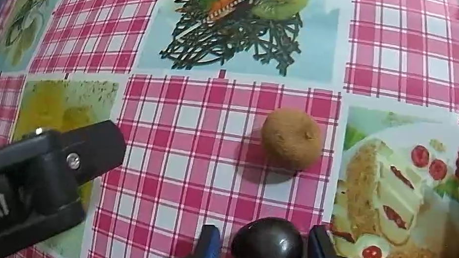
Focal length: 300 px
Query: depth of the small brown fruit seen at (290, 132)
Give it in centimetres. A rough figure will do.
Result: It's about 12 centimetres away.
